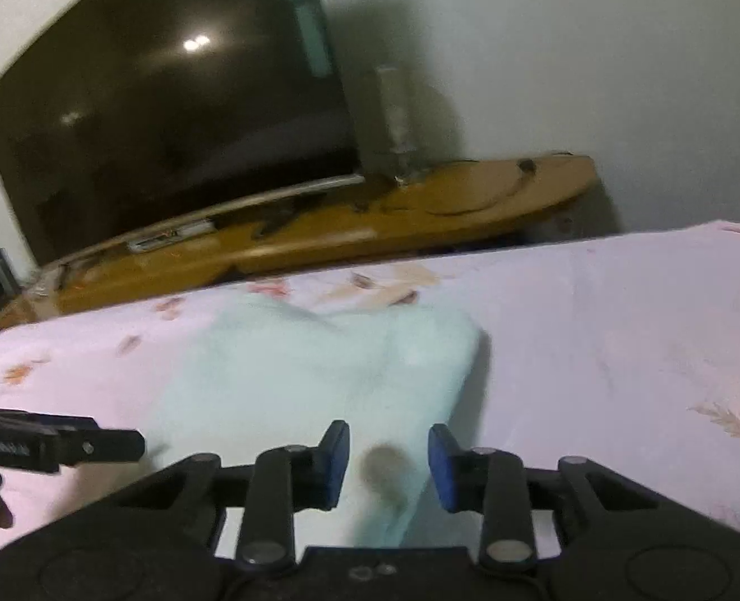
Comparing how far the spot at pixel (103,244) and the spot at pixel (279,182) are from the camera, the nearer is the spot at pixel (279,182).
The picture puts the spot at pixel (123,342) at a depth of 0.368 m.
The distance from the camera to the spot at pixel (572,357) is 0.220 m.
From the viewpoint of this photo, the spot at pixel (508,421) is 0.193 m away.
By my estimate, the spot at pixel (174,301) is 0.420 m from the camera.
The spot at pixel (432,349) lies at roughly 0.247 m from the camera.
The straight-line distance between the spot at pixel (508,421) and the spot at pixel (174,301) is 0.369 m.
